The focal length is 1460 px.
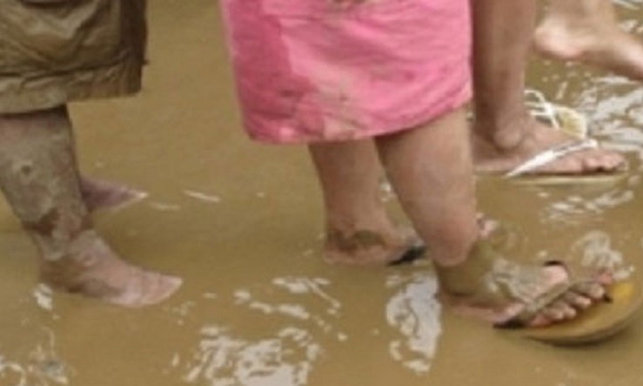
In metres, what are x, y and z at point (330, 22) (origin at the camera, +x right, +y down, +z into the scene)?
(0.01, -0.27, 2.33)

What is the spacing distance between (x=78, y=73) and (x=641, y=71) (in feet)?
4.91

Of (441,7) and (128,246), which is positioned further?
(128,246)

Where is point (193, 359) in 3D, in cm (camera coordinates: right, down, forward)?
(-22, 29, 258)

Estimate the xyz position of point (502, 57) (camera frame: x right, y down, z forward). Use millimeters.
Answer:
(387, -290, 3111)

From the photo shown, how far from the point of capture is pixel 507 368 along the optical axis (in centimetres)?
247

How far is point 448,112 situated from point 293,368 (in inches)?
20.4

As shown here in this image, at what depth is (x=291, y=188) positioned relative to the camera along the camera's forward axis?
3209 millimetres

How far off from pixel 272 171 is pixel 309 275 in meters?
0.52

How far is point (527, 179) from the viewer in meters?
3.15

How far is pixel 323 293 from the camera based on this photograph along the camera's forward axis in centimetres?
277

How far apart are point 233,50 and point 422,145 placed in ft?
1.16

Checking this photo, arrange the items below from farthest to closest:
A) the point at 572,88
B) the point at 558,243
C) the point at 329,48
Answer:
1. the point at 572,88
2. the point at 558,243
3. the point at 329,48

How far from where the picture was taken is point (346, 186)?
2.77 meters

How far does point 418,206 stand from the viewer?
2.49 metres

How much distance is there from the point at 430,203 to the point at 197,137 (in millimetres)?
1133

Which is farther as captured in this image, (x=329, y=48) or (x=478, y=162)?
(x=478, y=162)

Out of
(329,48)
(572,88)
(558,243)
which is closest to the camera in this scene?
(329,48)

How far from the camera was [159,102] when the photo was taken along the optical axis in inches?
146

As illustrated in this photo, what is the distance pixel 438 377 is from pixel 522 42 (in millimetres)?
937

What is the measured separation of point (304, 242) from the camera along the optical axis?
297 centimetres

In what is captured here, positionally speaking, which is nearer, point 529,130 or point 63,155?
point 63,155

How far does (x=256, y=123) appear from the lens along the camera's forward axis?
247 centimetres
